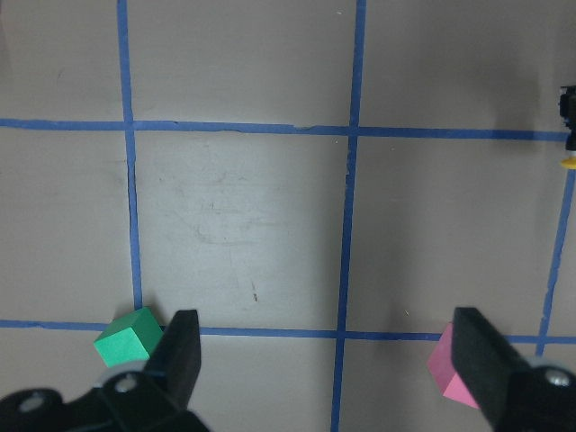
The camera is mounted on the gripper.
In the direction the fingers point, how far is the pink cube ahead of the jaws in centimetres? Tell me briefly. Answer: Close to 25.9 centimetres.
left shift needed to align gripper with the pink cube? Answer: No.
